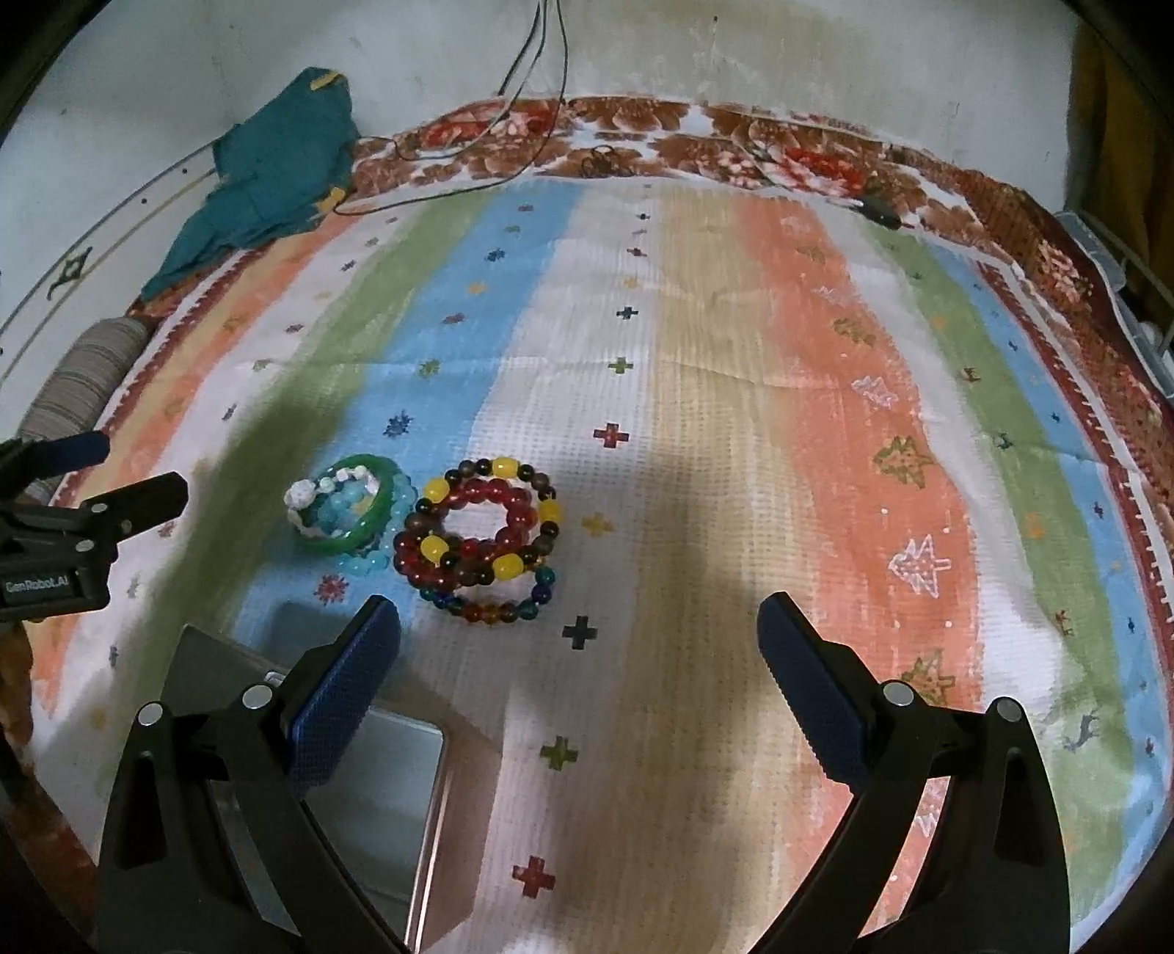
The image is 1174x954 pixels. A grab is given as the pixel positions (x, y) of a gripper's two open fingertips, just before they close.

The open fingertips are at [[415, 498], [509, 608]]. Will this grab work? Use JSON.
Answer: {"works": true}

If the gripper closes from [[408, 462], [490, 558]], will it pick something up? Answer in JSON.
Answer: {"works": false, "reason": "finger_hits_object"}

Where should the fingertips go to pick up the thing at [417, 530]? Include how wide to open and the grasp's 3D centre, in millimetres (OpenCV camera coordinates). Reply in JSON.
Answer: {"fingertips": [[486, 456], [500, 602]], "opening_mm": 89, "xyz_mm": [-48, 22, 228]}

